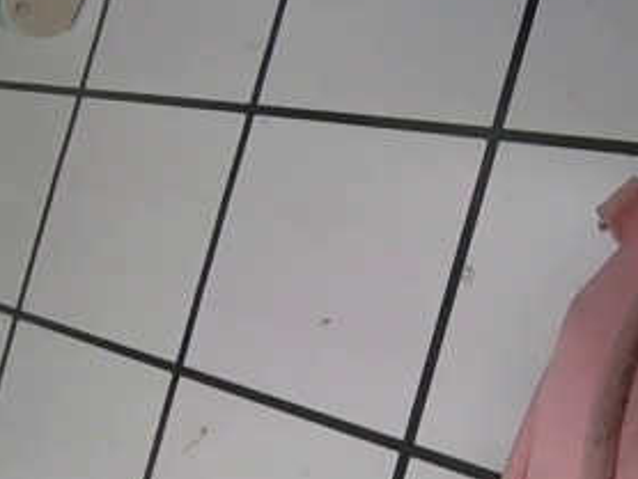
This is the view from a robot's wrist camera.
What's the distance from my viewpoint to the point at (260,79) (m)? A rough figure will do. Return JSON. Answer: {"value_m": 0.34}
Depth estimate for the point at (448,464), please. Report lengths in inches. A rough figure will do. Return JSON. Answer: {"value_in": 10}
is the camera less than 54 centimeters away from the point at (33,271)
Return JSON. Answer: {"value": true}
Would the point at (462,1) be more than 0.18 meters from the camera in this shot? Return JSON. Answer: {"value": true}
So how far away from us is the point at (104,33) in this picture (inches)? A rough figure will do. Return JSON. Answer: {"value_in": 16}
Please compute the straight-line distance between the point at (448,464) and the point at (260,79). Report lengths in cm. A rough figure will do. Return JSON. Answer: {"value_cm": 16}
